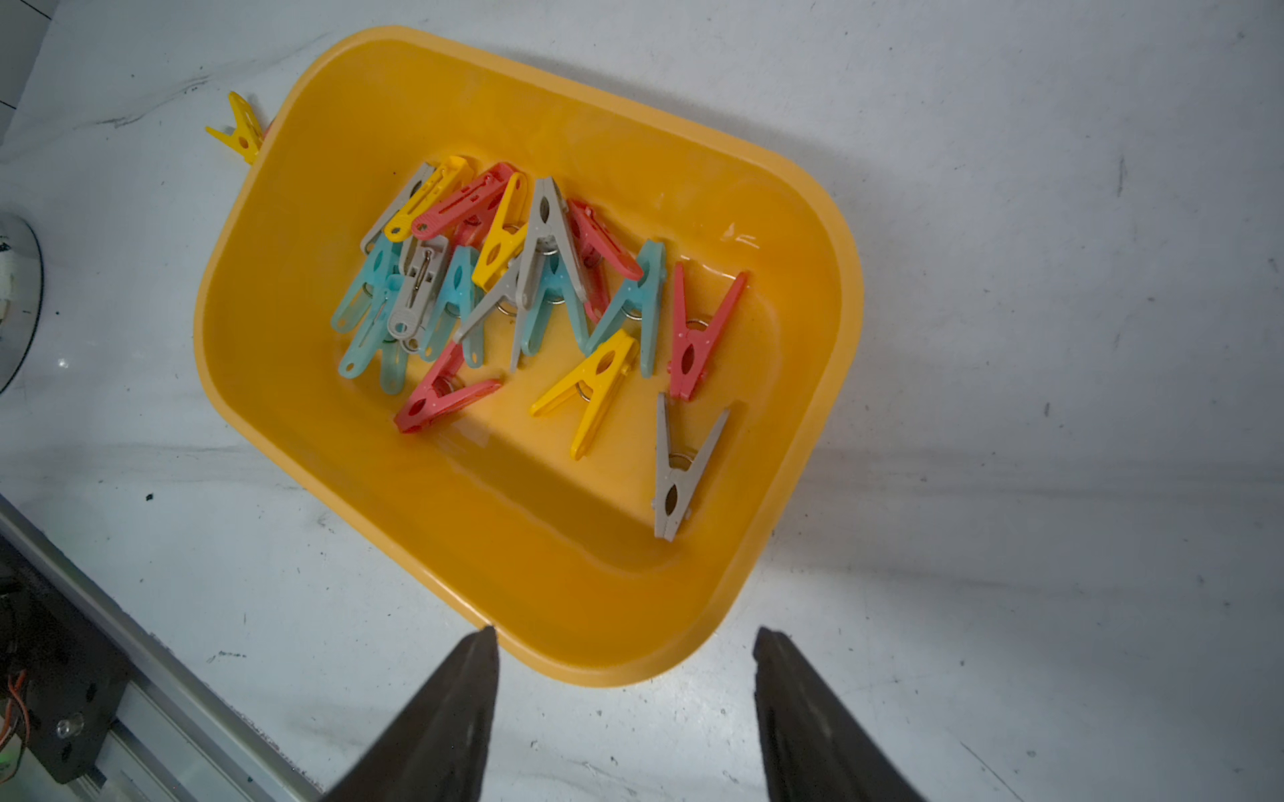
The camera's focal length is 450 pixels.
Q: Please work out how wide the yellow box near 515,527 is. Use meters.
A: 0.167 metres.
